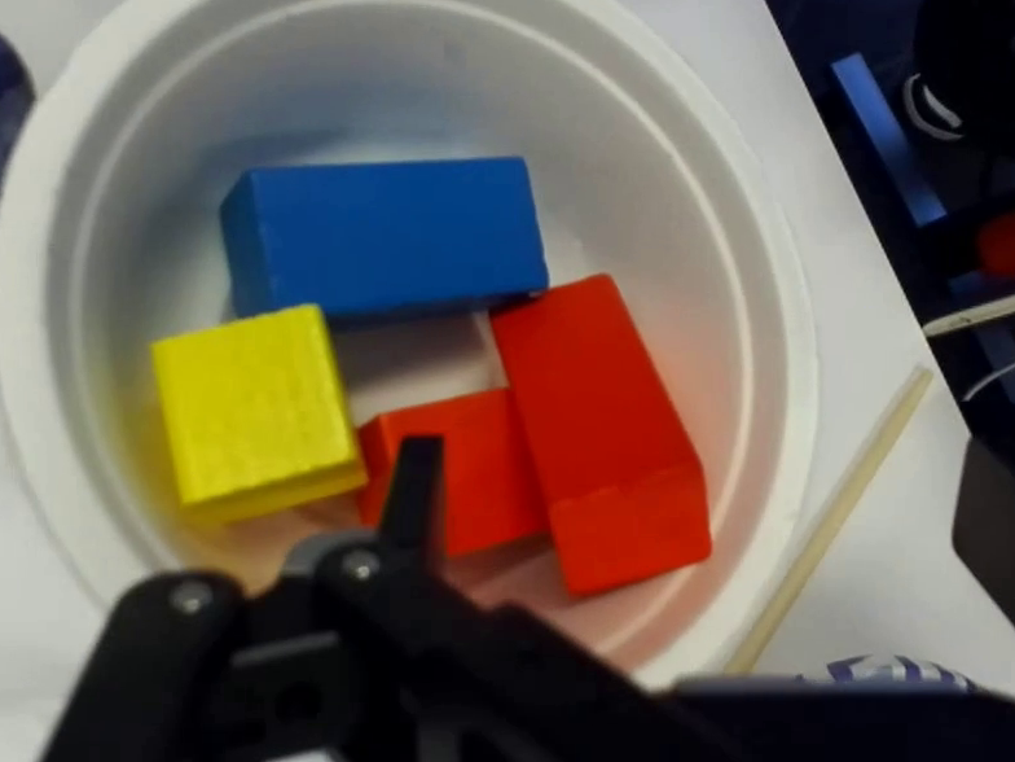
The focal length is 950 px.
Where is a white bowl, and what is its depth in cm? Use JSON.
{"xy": [36, 320], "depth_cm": 14.3}
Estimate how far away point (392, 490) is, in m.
0.135
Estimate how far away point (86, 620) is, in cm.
18.4
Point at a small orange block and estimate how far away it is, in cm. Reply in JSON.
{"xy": [483, 477], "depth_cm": 18.4}
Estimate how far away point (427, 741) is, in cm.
9.7
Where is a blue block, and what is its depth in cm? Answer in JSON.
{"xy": [390, 233], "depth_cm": 18.7}
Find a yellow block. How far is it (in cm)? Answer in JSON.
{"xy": [255, 411], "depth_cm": 16.4}
